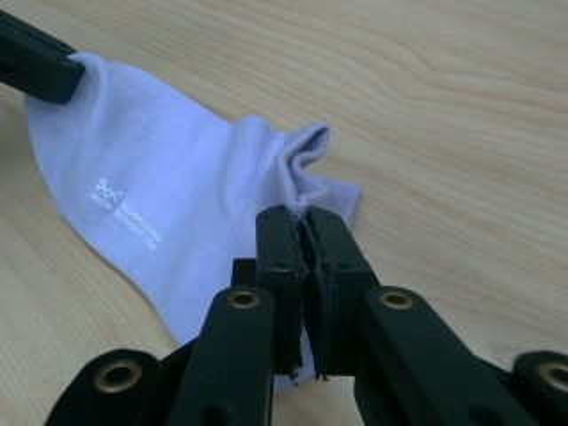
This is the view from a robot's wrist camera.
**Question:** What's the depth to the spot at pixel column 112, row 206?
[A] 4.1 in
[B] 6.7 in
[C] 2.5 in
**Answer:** B

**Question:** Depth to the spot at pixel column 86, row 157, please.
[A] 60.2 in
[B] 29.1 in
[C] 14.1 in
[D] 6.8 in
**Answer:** D

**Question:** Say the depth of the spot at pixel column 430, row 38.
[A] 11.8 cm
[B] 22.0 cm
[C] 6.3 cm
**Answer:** B

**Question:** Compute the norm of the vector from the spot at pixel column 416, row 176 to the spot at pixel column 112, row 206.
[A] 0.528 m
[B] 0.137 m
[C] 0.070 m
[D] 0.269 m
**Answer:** B

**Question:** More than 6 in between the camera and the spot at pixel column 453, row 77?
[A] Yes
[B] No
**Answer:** A

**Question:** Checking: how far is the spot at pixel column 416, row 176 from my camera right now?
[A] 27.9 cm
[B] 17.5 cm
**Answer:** B

